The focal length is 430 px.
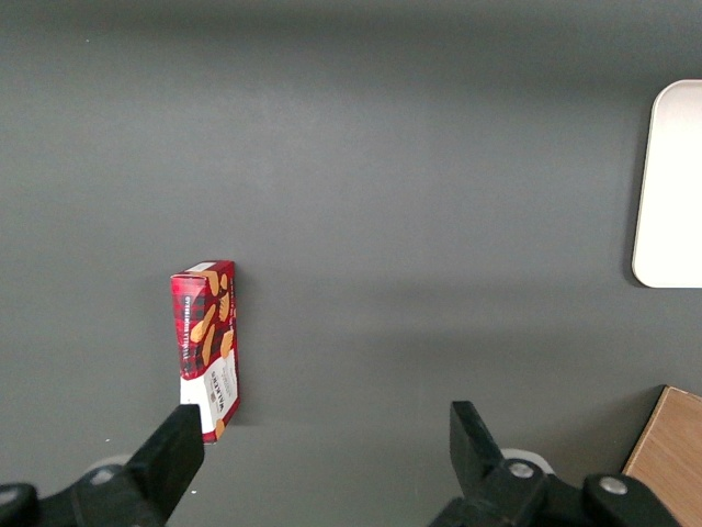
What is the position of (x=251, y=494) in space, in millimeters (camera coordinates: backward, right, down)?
(-597, -144, 318)

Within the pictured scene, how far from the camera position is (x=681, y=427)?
539 mm

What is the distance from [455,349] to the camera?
1.860 feet

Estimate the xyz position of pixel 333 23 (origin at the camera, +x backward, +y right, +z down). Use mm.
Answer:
(-499, -24, -290)

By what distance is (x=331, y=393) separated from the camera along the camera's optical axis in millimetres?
575

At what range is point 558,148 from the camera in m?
0.53

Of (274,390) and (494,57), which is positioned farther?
(274,390)

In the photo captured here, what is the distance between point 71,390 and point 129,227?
0.778ft

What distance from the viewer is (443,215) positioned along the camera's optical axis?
0.54 m

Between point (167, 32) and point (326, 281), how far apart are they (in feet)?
1.16

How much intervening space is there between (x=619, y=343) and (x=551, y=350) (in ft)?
0.30

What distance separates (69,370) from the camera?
0.56m

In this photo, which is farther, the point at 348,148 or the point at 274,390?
the point at 274,390

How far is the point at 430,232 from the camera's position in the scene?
54.1 cm

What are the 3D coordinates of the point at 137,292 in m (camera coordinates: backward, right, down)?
(-0.547, -0.279, 0.030)

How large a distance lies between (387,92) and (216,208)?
0.25m

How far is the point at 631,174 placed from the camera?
53.2cm

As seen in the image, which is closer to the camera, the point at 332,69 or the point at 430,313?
the point at 332,69

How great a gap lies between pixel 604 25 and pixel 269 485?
28.83 inches

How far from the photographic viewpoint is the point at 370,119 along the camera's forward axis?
51.7 cm

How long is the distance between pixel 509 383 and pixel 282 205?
384 mm
